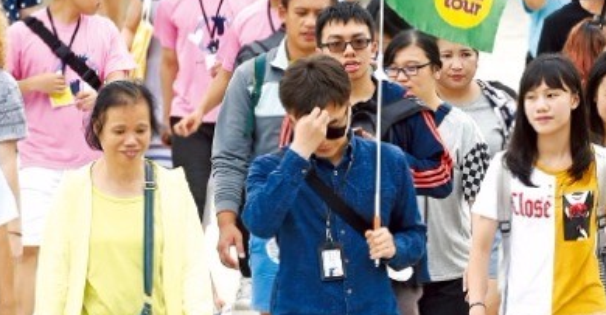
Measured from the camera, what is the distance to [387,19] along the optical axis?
72.2 ft

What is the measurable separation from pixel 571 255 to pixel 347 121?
4.23ft

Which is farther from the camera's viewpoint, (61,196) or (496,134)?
(496,134)

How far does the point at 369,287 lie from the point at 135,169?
0.98 meters

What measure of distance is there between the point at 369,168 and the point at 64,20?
237 inches

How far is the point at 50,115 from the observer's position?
20579 mm

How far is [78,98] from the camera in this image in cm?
2053

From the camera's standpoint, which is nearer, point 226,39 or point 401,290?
point 401,290

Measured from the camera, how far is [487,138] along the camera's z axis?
18403 mm

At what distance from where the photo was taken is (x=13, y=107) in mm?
18823

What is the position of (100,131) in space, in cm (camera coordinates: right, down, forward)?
(-67, -9, 1559)

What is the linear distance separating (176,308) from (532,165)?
1448 mm

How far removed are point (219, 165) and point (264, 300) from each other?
633 mm

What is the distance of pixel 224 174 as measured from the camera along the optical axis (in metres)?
17.5

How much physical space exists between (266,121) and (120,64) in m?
3.49

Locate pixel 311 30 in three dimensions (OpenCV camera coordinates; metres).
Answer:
(0.03, -0.48, 17.84)

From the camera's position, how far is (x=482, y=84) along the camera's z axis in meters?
18.9

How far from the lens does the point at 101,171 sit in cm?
1553

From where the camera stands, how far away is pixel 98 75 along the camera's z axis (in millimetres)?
20907

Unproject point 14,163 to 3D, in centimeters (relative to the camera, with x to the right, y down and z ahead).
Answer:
(-115, 2, 1873)

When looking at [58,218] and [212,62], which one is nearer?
[58,218]
